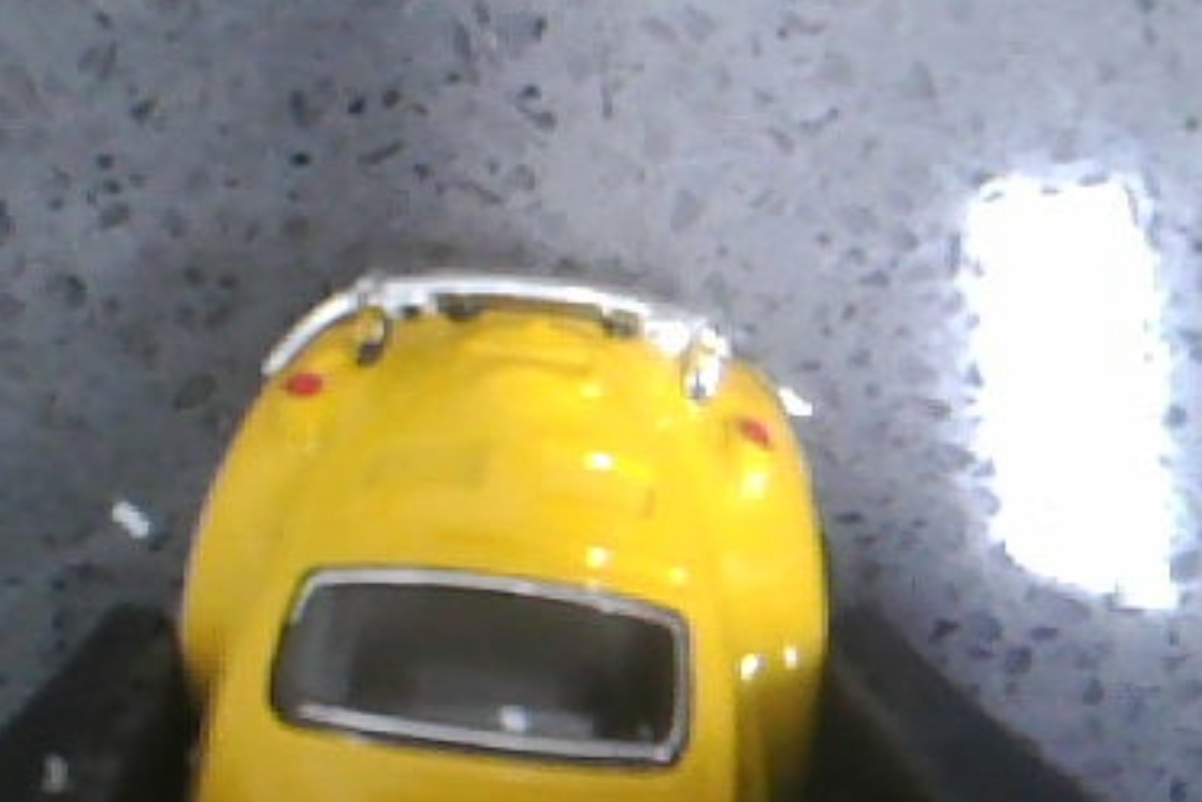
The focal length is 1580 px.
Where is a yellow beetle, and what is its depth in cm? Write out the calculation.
Pixel: (507, 591)
Opposite edges: (206, 727), (804, 755)
Span in pixels = sqrt((804 - 206)**2 + (755 - 727)**2) = 599 px
Real span ~ 3.5 cm
Distance = focal length * real span / span in pixels = 1580 * 3.5 / 599 = 9.2 cm
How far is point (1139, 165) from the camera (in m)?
0.121
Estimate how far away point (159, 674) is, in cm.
10.1
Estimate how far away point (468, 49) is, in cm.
12.5
